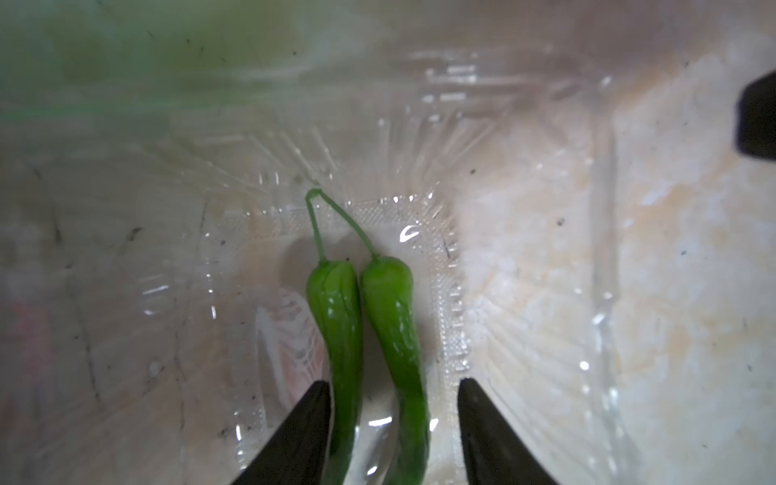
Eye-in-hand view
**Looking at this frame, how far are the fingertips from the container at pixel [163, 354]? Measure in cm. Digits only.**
8.8

